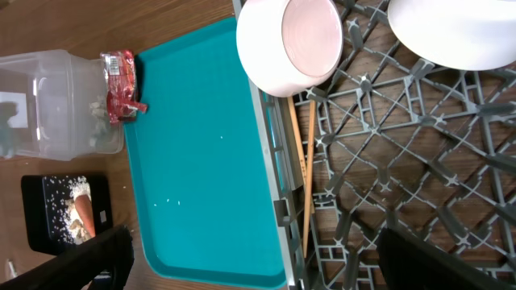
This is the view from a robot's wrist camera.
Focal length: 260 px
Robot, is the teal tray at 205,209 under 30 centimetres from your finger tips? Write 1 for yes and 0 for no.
0

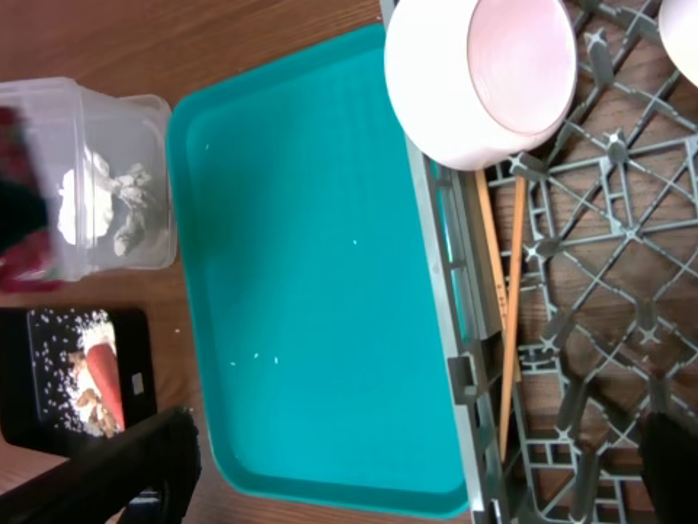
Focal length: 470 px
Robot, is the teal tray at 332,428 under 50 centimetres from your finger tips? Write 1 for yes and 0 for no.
1

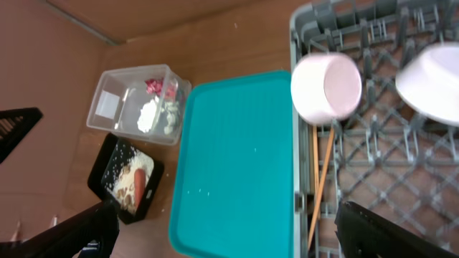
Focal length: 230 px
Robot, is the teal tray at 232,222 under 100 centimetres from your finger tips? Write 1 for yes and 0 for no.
1

